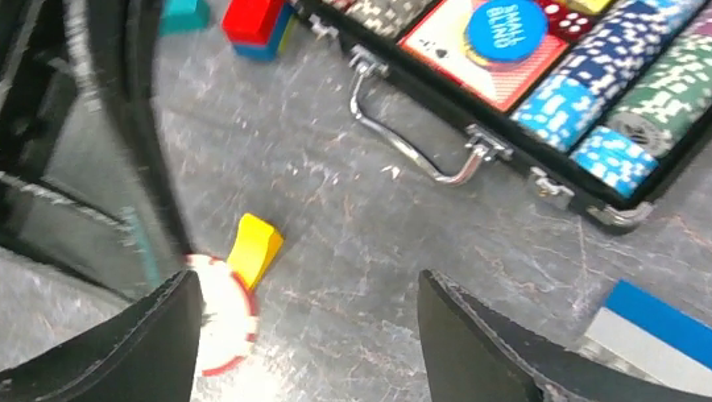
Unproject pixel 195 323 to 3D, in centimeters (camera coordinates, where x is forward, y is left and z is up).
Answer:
(13.5, 3.9, -3.0)

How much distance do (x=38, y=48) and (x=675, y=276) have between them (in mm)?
349

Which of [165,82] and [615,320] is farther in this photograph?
[165,82]

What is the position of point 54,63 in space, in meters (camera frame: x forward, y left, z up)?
(0.169, 0.093, 0.042)

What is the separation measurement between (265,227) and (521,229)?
6.51 inches

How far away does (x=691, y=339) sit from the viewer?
303 mm

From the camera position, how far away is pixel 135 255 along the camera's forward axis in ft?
0.576

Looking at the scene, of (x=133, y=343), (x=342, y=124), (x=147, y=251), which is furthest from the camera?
(x=342, y=124)

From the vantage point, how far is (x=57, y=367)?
79mm

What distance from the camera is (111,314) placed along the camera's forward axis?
0.395 m

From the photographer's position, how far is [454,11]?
0.413m

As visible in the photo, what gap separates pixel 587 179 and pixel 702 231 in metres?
0.083

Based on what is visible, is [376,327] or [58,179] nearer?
[58,179]

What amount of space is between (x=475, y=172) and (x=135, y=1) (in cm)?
26.2

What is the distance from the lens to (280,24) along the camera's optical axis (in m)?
0.444

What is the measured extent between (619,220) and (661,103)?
73 millimetres

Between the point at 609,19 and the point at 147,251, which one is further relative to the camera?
the point at 609,19

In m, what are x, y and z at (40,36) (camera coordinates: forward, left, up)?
(0.164, 0.094, 0.049)

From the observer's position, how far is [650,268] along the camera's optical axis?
0.351 m

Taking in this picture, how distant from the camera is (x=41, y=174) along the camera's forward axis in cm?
17.7

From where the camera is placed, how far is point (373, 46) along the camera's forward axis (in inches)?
15.90

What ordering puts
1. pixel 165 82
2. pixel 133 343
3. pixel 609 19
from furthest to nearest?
1. pixel 165 82
2. pixel 609 19
3. pixel 133 343

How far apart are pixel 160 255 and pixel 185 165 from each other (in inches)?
10.69
